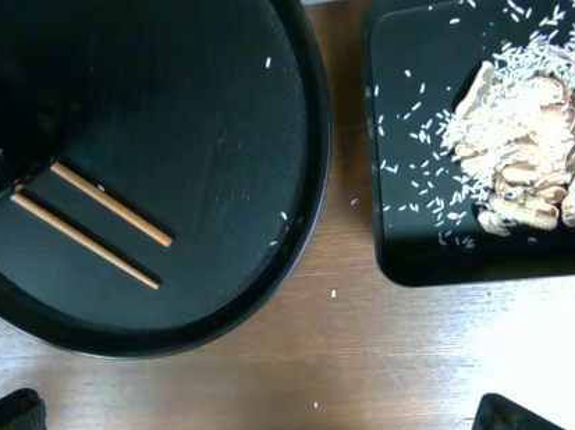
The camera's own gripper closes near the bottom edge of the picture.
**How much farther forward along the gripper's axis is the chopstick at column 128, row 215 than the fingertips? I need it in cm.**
27.0 cm

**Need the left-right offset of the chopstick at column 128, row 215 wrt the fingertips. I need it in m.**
left 0.105 m

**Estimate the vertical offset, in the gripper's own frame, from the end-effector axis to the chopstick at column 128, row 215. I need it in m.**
down 0.054 m

